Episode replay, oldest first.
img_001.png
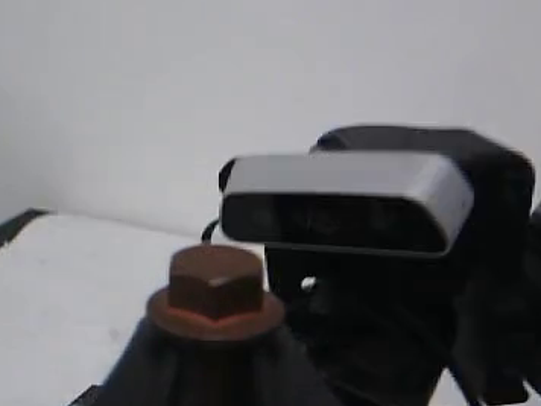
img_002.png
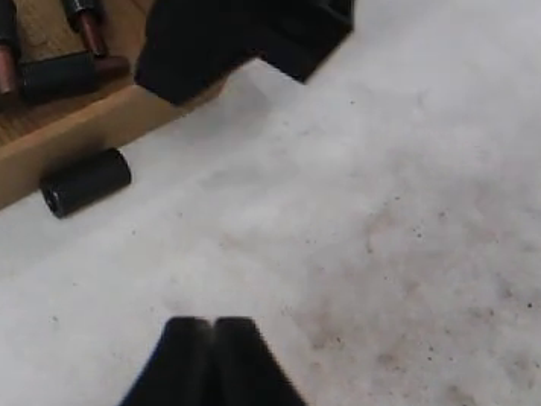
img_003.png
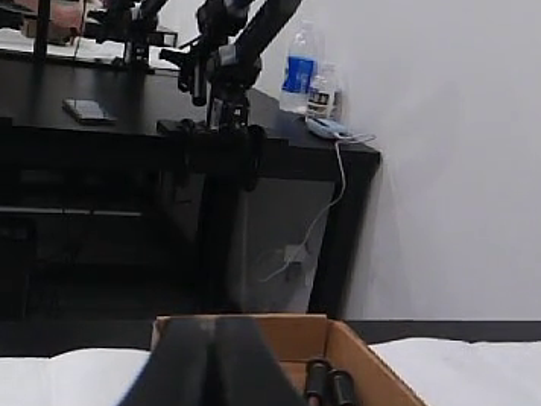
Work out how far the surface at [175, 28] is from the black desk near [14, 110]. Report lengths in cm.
About 145.5 cm
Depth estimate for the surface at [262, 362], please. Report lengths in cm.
About 10.0 cm
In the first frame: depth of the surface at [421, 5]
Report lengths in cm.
About 66.0 cm
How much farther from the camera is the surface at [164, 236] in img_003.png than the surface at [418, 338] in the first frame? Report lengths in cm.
235.9 cm
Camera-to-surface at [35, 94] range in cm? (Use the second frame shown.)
About 31.8 cm
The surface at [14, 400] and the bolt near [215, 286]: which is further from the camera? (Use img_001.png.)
The surface at [14, 400]
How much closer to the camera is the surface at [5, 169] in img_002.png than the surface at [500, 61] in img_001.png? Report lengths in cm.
39.1 cm
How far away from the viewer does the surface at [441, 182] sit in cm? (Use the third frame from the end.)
About 21.0 cm
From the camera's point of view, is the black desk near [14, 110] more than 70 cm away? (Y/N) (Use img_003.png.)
Y
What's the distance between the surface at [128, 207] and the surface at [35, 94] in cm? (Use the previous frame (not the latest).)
About 6.5 cm
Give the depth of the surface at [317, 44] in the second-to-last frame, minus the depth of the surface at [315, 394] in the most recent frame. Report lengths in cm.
-34.4 cm
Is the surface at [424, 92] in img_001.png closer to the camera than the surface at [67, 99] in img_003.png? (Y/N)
Y
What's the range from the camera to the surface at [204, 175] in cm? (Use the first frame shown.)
About 77.7 cm
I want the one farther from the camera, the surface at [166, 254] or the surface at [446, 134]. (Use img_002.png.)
The surface at [446, 134]
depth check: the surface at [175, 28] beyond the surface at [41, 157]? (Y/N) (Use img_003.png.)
Y
